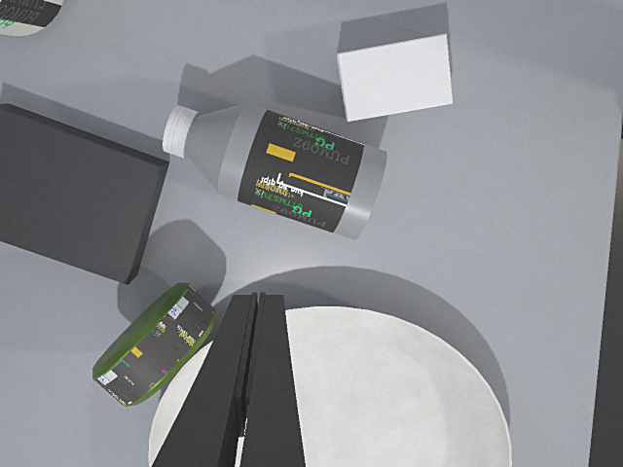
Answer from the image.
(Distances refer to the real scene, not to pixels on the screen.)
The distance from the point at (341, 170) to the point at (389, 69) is 2.7 inches.
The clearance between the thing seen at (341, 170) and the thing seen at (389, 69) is 0.4 inches.
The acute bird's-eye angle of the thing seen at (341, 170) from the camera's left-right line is 19°.
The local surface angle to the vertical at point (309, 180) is 85°.
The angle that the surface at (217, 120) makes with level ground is 56°.
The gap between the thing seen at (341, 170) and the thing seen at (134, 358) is 2.6 inches.
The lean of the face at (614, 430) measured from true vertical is 90°.
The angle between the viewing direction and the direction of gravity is 17°.
